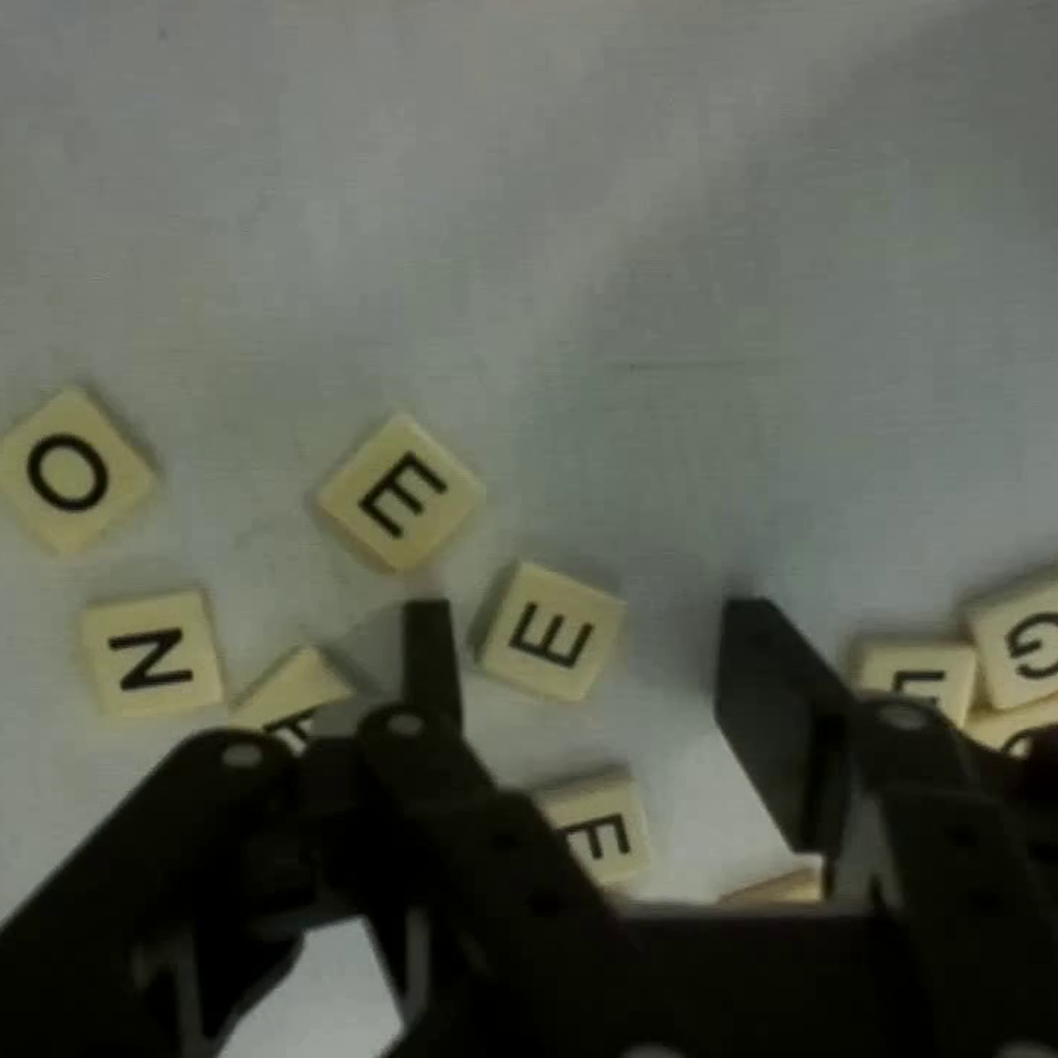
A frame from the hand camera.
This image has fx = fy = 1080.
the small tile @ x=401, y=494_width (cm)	2.0
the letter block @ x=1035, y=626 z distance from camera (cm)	16.5
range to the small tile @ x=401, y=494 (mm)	159
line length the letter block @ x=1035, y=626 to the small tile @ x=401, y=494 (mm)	99
